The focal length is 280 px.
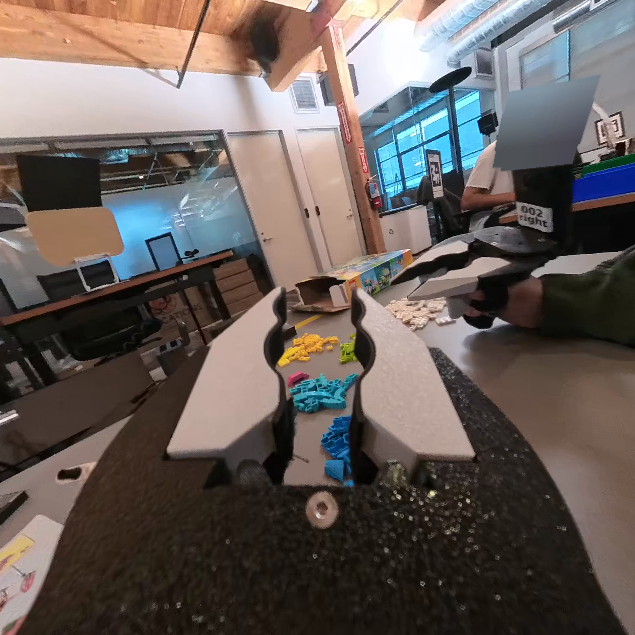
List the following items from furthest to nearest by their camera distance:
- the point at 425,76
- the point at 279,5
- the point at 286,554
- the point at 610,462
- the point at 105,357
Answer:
the point at 425,76
the point at 279,5
the point at 105,357
the point at 610,462
the point at 286,554

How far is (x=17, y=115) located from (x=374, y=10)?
13.415 feet

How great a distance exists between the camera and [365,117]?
15.809 feet

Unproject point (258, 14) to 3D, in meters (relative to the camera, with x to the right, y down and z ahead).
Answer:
(-0.708, -3.661, 3.357)

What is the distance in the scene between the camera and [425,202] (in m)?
1.922

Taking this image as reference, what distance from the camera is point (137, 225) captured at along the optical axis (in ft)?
10.956

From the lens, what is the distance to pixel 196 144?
11.945 feet

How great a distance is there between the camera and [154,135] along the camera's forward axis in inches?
128.25

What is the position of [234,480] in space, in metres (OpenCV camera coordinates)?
(-0.019, 0.038, 0.065)

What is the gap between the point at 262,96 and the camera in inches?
157.66

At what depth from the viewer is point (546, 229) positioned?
279 millimetres

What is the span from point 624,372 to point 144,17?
15.772 feet

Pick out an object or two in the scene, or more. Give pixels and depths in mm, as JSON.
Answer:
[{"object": "opened set box", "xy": [356, 277], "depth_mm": 603}, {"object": "grey table", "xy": [524, 398], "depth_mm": 232}]

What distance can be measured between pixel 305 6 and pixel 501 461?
435.9 cm

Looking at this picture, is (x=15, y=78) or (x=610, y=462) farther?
(x=15, y=78)

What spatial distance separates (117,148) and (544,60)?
676.0 centimetres

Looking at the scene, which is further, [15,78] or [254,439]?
[15,78]

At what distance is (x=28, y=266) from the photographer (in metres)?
2.869
